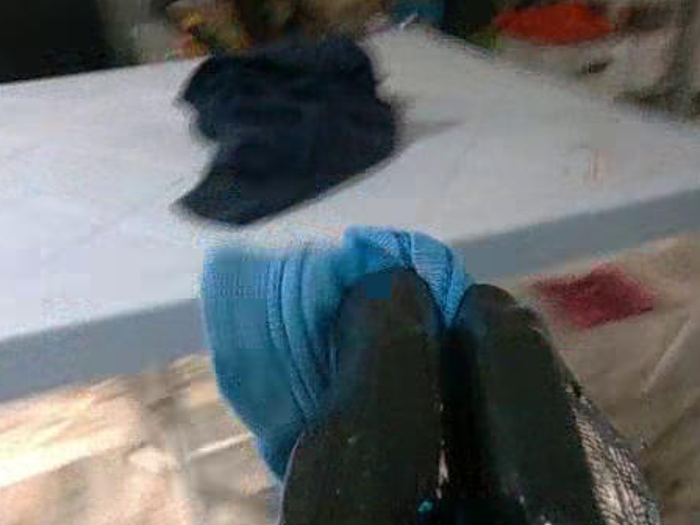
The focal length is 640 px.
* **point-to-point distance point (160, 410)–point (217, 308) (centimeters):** 76.8
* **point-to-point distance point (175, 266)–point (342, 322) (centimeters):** 33.2
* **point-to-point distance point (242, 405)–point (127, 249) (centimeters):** 35.6
